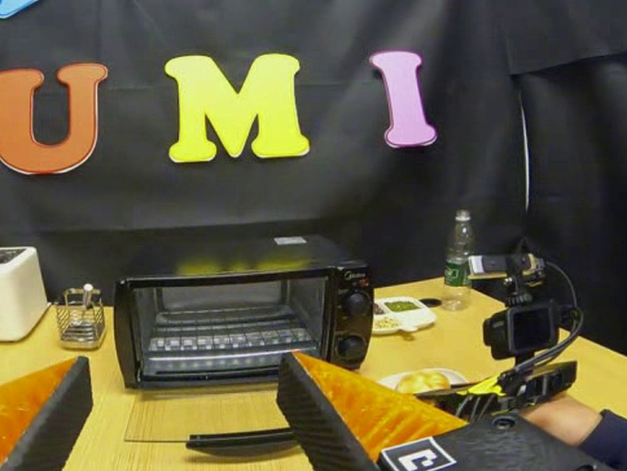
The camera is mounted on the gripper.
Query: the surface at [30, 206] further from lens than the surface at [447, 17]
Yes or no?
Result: No
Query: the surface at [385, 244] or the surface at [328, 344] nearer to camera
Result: The surface at [328, 344]
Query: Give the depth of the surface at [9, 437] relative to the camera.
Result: 2.8 in
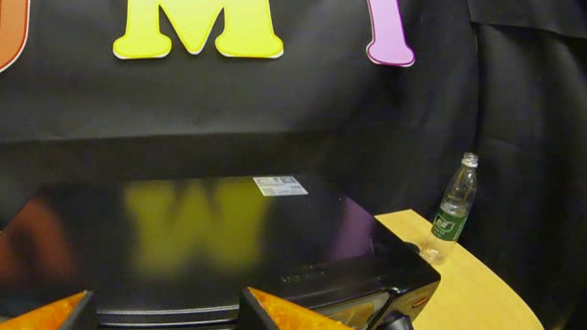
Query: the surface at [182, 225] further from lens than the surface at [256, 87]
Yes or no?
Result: No
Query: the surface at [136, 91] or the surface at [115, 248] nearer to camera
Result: The surface at [115, 248]
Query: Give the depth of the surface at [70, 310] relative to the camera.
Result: 3.6 in
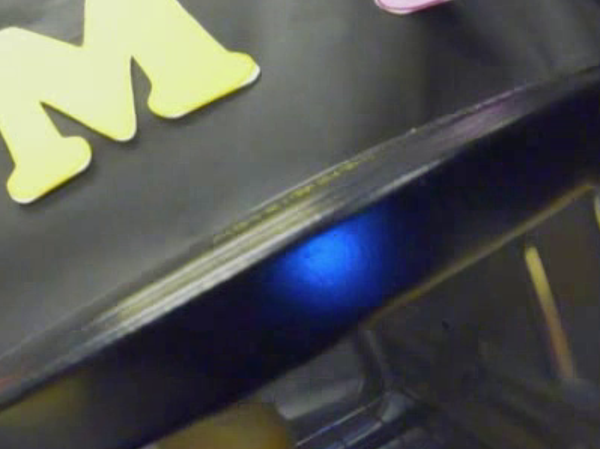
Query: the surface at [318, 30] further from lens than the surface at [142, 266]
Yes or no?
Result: Yes
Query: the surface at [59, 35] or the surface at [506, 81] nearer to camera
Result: The surface at [59, 35]
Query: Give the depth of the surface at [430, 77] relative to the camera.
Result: 24.6 in
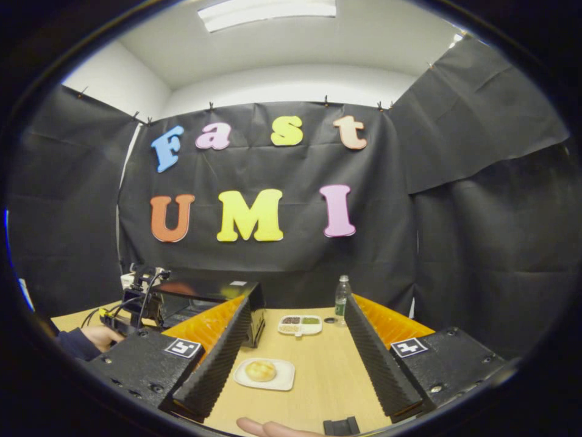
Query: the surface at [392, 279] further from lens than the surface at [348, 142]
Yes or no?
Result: No
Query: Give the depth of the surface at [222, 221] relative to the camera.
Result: 40.2 in
